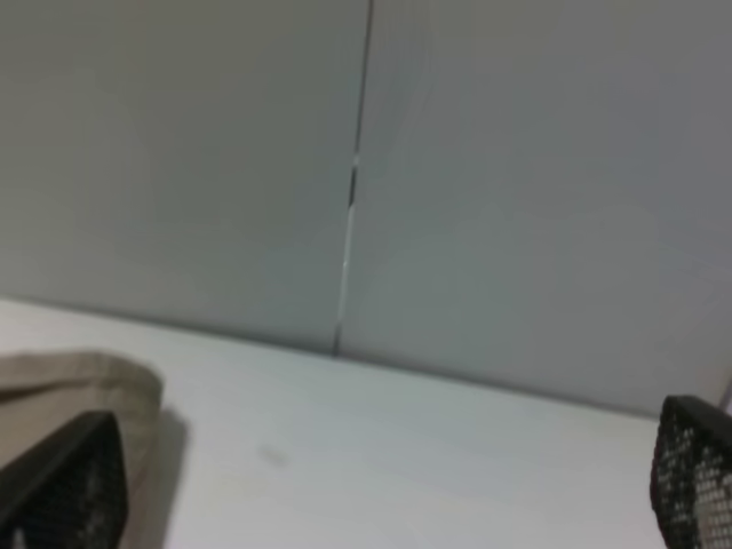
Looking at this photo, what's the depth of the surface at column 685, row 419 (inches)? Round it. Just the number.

4

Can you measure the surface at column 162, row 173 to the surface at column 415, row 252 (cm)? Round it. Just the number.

27

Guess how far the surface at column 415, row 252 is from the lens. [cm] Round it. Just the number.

71

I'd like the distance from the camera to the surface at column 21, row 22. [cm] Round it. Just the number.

65

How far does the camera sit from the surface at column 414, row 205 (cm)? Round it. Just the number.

69

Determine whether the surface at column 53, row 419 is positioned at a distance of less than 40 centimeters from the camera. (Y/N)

N.

